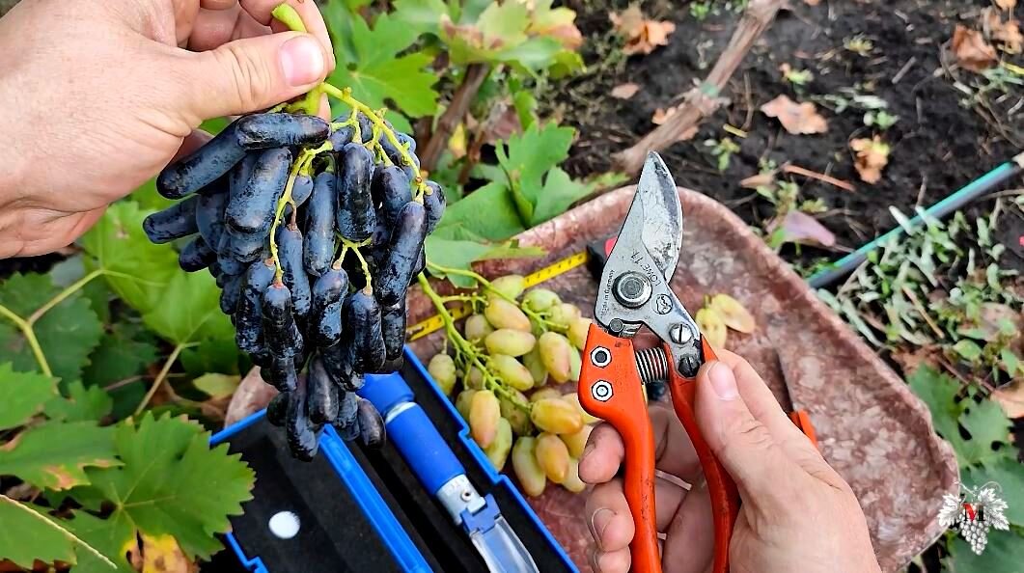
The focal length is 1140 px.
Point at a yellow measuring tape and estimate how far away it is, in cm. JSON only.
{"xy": [529, 282], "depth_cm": 75.5}
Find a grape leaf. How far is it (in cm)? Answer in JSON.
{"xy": [174, 482], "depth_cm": 60.4}
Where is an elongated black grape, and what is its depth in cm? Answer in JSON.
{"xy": [320, 225], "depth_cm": 45.0}
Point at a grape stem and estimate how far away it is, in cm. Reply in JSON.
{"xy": [467, 348], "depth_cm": 66.0}
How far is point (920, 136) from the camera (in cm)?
103.8
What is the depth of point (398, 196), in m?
0.454
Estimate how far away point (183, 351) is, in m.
0.729
